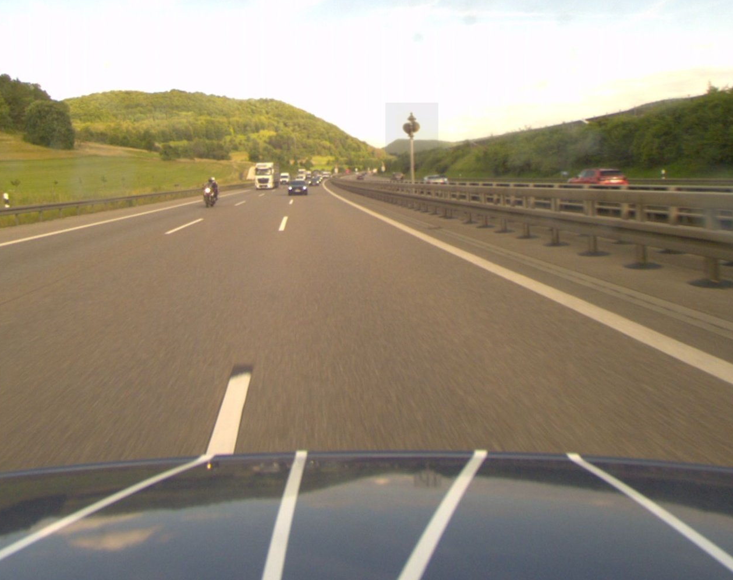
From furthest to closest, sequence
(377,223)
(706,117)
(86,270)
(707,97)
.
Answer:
(707,97) → (706,117) → (377,223) → (86,270)

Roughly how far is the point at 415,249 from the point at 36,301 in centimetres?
759

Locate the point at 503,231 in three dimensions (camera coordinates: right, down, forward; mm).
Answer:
(3524, -1644, 14722)

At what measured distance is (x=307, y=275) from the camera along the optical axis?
9.20 m

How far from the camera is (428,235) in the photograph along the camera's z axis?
1466 cm

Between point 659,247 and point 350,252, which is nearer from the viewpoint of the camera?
point 659,247

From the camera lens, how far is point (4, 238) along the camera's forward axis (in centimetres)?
1546

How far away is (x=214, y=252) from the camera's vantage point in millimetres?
12141

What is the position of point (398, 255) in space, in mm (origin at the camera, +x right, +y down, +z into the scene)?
(580, -760, 11342)

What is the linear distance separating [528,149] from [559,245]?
57.4 m

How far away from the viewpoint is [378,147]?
2576cm

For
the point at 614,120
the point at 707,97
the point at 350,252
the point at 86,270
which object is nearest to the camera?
the point at 86,270

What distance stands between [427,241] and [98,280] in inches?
308

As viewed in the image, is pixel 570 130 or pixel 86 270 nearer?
pixel 86 270

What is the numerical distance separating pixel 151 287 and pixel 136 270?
187 centimetres

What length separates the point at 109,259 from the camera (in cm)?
1116

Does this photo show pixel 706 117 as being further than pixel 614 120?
No

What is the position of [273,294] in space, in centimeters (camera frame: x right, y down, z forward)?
(-140, 5, 772)

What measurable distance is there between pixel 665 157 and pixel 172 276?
44.3 metres

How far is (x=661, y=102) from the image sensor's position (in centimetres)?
4797

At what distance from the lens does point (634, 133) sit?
4803 centimetres

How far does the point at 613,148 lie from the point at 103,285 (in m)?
49.2

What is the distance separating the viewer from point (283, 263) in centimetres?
1041
